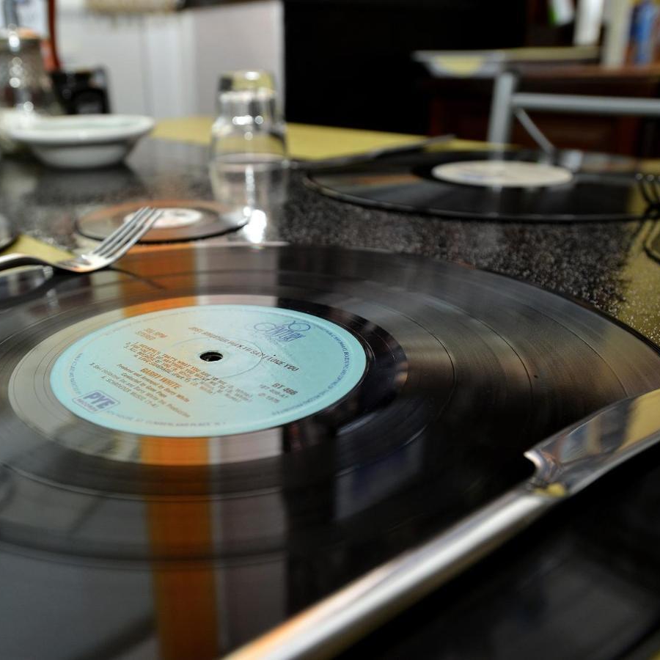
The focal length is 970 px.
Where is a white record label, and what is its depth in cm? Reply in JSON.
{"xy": [502, 174], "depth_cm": 65.7}
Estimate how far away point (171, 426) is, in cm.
37.0
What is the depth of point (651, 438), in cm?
34.9
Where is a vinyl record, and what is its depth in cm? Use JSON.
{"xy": [493, 185], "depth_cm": 62.8}
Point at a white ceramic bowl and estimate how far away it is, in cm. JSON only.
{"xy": [82, 139], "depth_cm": 73.5}
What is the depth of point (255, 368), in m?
0.40
